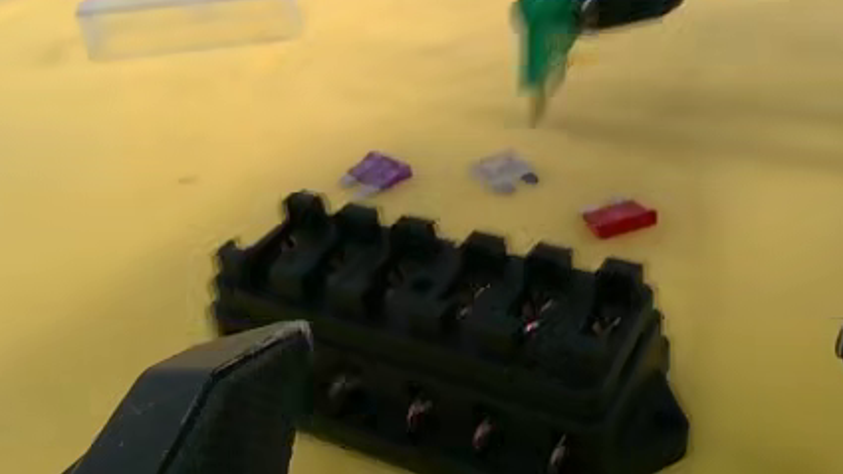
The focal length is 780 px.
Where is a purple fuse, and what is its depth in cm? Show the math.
Location: (377, 173)
Endpoints: (347, 186), (397, 161)
Size in pixels = sqrt((397 - 347)**2 + (186 - 161)**2) = 56 px
Real size ~ 1.8 cm
Depth = focal length * real size / size in pixels = 780 * 1.8 / 56 = 25.1 cm
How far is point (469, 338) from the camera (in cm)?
14.0
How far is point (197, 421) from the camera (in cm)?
7.0
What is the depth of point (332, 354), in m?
0.15
